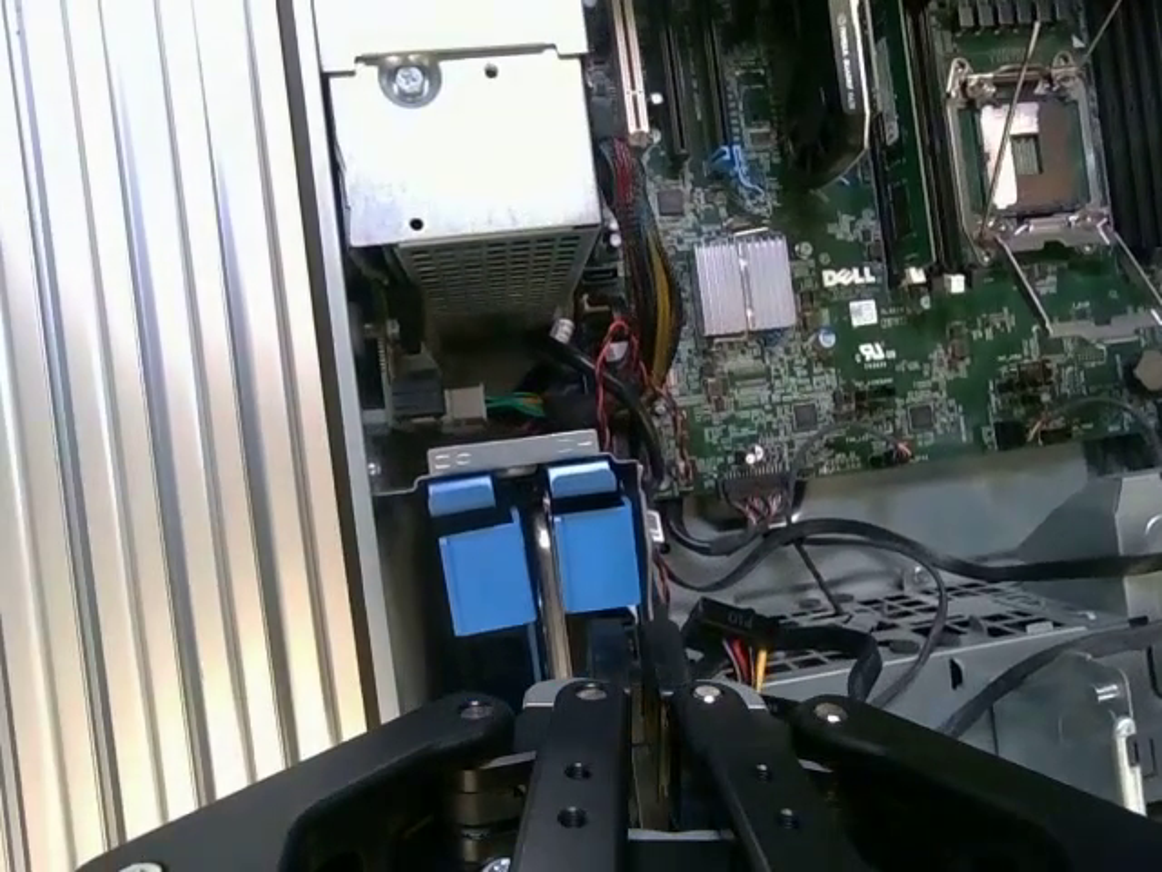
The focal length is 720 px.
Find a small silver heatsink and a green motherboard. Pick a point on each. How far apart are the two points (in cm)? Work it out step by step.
Small silver heatsink: pixel (745, 271), depth ≈ 32.9 cm
Green motherboard: pixel (934, 362), depth ≈ 34.7 cm
Difference across the image ≈ 10.4 cm
Depth difference = 34.7 - 32.9 = 1.8 cm
Straight-line distance = √(difference across the image² + depth difference²) = √(10.4² + 1.8²) = 10.6 cm
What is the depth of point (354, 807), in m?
0.09
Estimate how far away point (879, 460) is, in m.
0.34
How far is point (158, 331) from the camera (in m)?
0.33
